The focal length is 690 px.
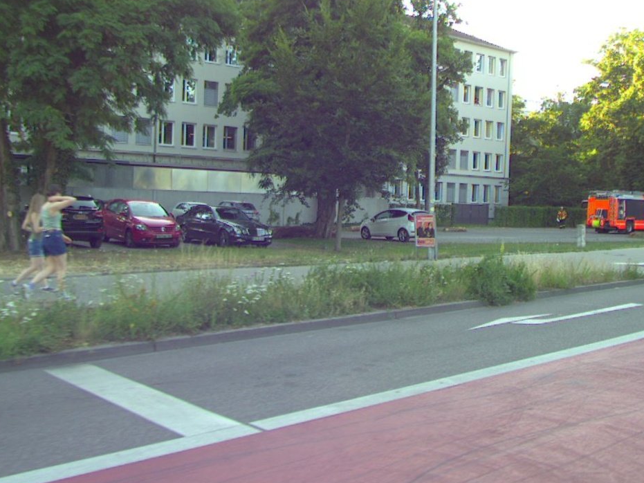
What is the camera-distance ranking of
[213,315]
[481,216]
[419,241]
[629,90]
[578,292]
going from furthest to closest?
1. [629,90]
2. [481,216]
3. [419,241]
4. [578,292]
5. [213,315]

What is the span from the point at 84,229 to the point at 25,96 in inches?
232

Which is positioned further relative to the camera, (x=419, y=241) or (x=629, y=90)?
(x=629, y=90)

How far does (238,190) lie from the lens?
42967 millimetres

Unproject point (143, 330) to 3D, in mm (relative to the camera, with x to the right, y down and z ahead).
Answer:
(-2123, 1016, 8065)

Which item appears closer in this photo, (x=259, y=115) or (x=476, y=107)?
(x=259, y=115)

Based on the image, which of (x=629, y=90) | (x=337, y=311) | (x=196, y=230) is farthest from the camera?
(x=629, y=90)

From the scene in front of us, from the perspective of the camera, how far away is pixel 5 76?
15390mm

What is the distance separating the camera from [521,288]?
13144mm

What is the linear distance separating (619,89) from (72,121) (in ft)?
228

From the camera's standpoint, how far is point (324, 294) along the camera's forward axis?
412 inches

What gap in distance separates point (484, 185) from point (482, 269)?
60.1 meters

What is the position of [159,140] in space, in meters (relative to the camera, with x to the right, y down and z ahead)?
(-11.99, -7.12, 49.84)

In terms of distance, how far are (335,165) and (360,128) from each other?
5.83ft

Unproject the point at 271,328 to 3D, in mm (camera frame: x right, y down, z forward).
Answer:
(-682, 1109, 9144)

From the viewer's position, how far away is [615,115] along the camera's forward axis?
6698 centimetres

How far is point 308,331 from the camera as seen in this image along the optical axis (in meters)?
9.11

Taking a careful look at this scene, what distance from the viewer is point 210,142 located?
5314 cm

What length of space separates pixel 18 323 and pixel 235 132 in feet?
155

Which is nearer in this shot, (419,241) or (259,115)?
(419,241)

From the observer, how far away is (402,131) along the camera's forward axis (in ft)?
67.7

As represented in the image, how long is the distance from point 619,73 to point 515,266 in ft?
225

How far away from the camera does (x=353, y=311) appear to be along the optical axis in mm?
10283
